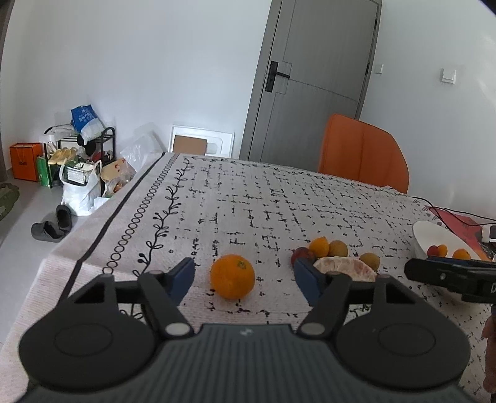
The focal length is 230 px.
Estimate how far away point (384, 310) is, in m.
0.061
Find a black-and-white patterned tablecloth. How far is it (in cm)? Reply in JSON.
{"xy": [279, 198], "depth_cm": 37.3}
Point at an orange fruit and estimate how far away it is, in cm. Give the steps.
Location: (232, 276)
Edges: (209, 277), (255, 277)
Apparent size = 255 − 209 = 46 px
Physical size ≈ 3.8 cm
Distance from the camera = focal length × physical size ÷ apparent size = 230 × 3.8 ÷ 46 = 19.0 cm
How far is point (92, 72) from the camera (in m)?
1.254
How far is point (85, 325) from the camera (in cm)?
5.0
